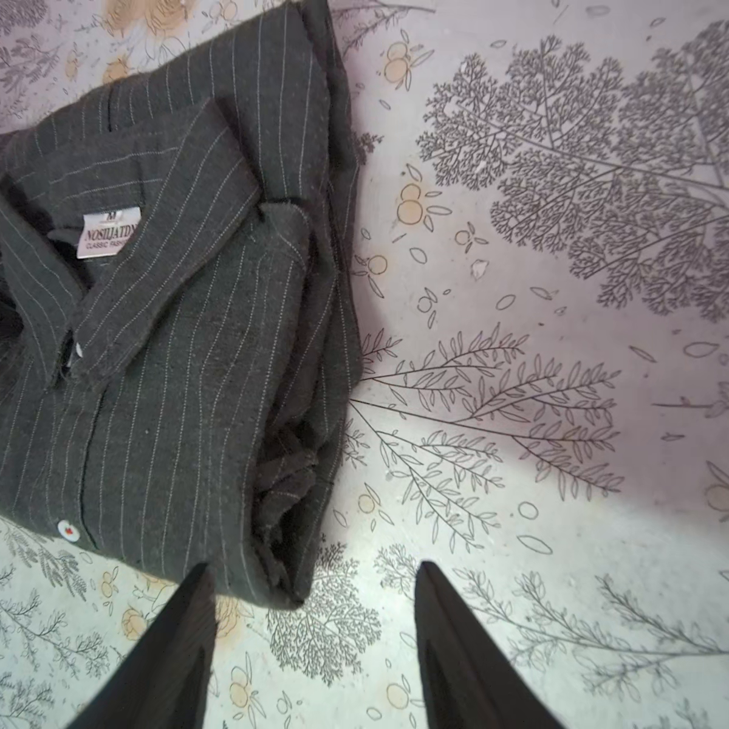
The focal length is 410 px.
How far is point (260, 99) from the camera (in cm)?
16.5
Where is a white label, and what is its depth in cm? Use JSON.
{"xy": [109, 229], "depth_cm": 20.1}
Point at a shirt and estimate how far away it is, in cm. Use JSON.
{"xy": [141, 429], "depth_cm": 18.0}
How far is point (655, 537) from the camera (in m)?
0.136
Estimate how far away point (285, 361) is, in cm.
15.5
